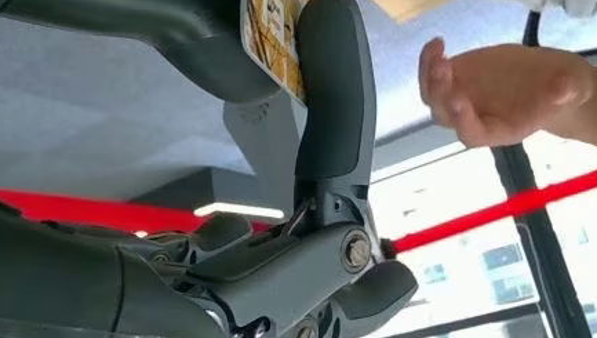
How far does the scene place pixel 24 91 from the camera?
6.388ft

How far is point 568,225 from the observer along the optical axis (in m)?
2.923

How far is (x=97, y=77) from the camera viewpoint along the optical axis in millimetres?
1974

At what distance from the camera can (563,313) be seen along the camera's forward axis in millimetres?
2841

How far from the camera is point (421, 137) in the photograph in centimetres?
339.4

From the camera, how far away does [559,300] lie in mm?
2863
